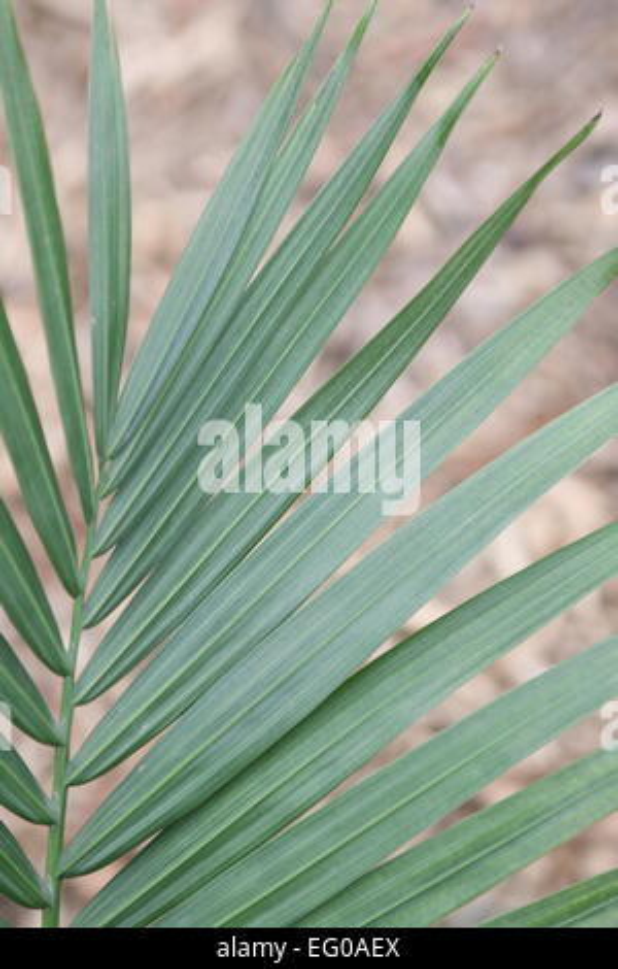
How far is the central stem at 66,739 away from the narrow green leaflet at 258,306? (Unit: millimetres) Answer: 173
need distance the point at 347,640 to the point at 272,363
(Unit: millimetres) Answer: 113
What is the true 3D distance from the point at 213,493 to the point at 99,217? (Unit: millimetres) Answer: 118
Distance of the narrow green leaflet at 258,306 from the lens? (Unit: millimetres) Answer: 787
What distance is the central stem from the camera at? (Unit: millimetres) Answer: 783
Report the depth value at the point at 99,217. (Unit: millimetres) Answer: 808
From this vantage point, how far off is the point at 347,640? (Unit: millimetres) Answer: 730
